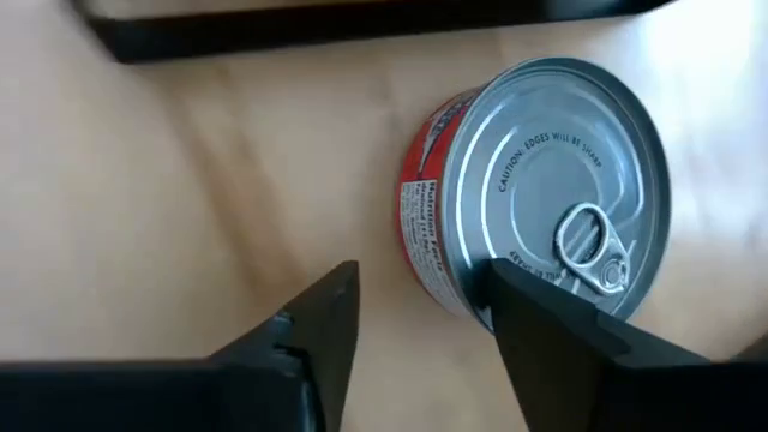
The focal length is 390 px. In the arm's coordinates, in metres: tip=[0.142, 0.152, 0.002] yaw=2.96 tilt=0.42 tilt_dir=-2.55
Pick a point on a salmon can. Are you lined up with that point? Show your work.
Salmon can: at (534, 181)
Where the gripper would land: (408, 276)
Gap right in the picture ≈ 0.029 m
Gap up in the picture ≈ 0.028 m
Picture right, in the arm's axes = (cos(yaw), sin(yaw)) = (cos(2.96), sin(2.96)) = (-0.984, 0.181)
Picture up, in the arm's axes = (-sin(yaw), cos(yaw)) = (-0.181, -0.984)
Move = gap right · picture right + gap up · picture up = 0.029 · (-0.984, 0.181) + 0.028 · (-0.181, -0.984) = (-0.034, -0.022) m
Target = tip + move = (0.142, 0.152) + (-0.034, -0.022) = (0.108, 0.130) m
Length of the move = √((-0.034)² + (-0.022)²) = 0.040 m
Lined up (within 0.02 m)? 0.040 ≥ 0.02, so no
